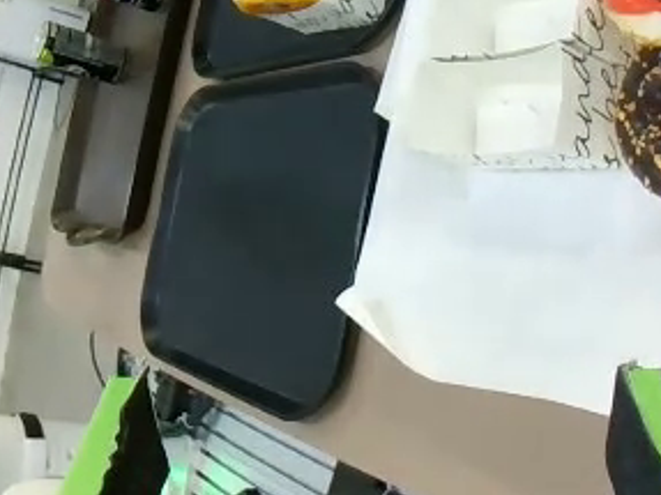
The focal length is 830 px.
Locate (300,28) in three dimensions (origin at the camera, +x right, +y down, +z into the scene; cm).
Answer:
(-2.4, -17.0, 63.7)

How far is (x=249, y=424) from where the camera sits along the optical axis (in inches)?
36.20

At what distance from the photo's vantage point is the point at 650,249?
0.371 m

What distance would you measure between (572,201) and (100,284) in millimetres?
654

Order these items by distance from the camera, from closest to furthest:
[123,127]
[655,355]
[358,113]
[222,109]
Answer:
[655,355], [358,113], [222,109], [123,127]

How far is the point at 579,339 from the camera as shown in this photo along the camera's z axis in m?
0.390

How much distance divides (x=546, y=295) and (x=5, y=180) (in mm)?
3928

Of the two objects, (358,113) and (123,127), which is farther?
(123,127)

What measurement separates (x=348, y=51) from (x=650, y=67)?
307 millimetres

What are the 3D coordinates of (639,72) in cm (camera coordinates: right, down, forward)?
(14.1, -7.8, 35.7)

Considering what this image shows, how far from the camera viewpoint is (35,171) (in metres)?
3.997

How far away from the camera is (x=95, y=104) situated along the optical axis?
3.328 feet

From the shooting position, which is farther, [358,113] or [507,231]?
[358,113]

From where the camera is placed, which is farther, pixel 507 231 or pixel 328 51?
pixel 328 51

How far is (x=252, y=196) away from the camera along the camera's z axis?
2.274ft

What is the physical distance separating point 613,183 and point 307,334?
278 millimetres

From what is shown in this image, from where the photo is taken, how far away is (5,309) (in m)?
3.971

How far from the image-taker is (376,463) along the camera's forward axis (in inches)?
20.66

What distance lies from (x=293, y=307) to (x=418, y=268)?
17.0 cm

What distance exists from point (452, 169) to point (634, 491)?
368mm

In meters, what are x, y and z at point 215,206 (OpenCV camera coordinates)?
(-0.103, -0.036, 0.741)

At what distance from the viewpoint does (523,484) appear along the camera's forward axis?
431mm

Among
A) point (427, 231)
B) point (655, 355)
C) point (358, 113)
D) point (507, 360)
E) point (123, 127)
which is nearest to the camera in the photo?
point (655, 355)
